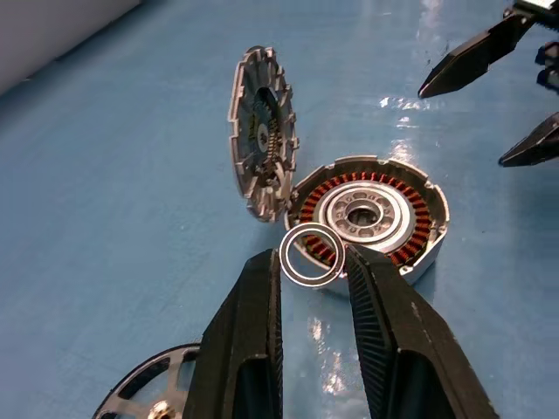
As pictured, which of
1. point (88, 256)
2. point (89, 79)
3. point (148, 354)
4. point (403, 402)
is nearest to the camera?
point (403, 402)

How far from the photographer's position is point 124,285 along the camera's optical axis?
23.9cm

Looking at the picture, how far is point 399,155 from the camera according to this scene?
28.0 cm

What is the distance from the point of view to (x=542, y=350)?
0.175 m

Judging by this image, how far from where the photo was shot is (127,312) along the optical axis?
0.737ft

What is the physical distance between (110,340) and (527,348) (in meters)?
0.237

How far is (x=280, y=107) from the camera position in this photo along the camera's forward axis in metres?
0.211

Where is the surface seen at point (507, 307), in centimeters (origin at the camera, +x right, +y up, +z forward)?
(12.8, -5.4, 19.1)

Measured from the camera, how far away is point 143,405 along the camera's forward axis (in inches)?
6.54

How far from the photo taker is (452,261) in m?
0.214

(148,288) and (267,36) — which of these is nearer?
(148,288)

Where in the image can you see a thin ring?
(312, 255)

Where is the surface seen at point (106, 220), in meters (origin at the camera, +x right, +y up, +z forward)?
(-0.141, -0.007, 0.282)

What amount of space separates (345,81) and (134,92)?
248 millimetres

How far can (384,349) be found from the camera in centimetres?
6.6

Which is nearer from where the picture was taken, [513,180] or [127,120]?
[513,180]

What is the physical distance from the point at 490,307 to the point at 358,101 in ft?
0.724

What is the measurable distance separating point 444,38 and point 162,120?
0.330 metres
